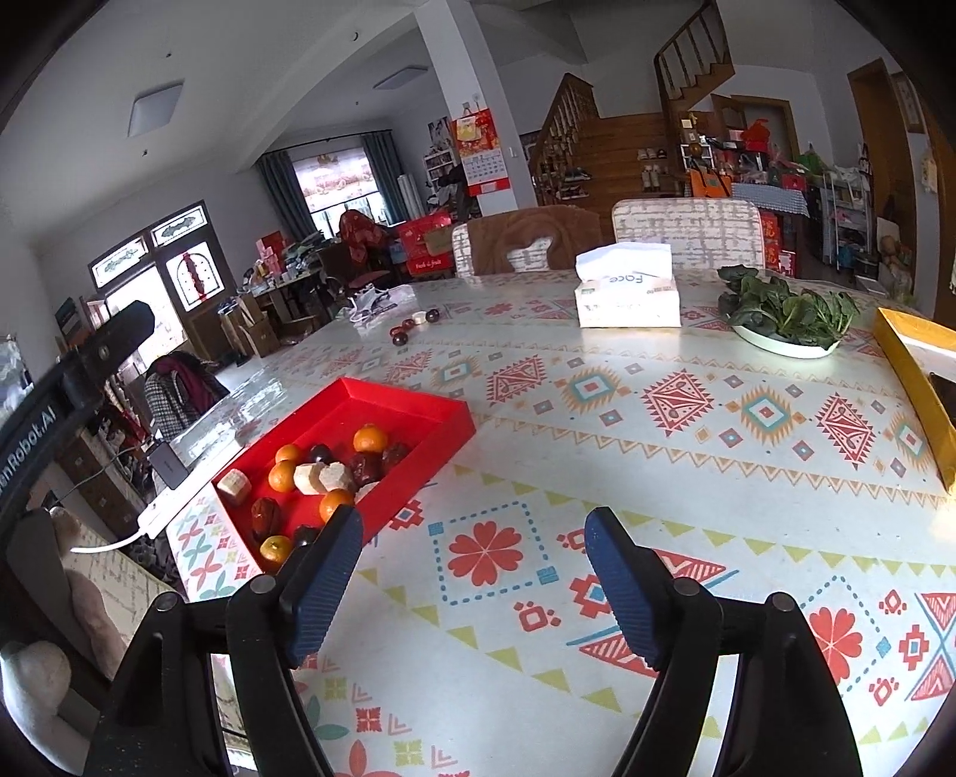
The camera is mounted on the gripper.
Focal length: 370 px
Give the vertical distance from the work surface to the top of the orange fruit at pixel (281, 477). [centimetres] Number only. 3.0
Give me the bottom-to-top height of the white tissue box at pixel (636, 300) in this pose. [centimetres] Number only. 5.6
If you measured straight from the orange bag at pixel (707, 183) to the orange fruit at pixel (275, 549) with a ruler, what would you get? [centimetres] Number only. 279.0
